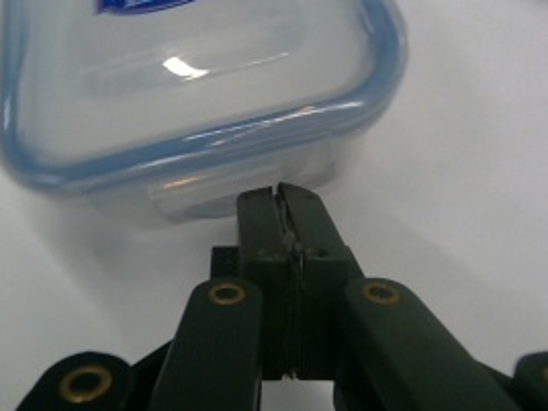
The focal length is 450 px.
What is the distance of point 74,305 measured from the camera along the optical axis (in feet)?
0.429

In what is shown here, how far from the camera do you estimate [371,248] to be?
0.426ft

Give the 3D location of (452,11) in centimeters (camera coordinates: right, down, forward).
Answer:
(6.1, -6.7, 15.6)

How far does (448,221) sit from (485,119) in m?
0.036

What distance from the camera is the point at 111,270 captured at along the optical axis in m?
0.134

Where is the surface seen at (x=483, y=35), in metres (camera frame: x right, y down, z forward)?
(0.069, -0.056, 0.152)

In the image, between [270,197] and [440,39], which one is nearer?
[270,197]

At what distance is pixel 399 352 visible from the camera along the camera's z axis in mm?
59

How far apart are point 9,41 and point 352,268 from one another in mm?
166

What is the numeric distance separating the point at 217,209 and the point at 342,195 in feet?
0.125

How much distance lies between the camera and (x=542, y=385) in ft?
0.186

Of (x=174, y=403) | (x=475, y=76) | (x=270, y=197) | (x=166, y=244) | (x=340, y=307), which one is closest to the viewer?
(x=174, y=403)

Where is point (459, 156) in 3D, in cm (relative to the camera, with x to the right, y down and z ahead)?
(5.5, -1.5, 13.7)

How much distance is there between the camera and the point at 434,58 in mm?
150

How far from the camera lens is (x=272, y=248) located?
8.2 cm

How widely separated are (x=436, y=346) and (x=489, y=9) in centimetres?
13.7

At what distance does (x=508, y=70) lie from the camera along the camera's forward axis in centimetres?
14.6

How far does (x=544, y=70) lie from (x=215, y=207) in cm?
11.2

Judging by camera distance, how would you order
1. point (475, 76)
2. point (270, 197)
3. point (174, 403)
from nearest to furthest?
point (174, 403), point (270, 197), point (475, 76)

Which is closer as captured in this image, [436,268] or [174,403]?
[174,403]

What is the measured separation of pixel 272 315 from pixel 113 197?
0.075 m

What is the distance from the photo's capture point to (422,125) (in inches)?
5.59

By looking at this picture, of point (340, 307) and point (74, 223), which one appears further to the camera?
point (74, 223)
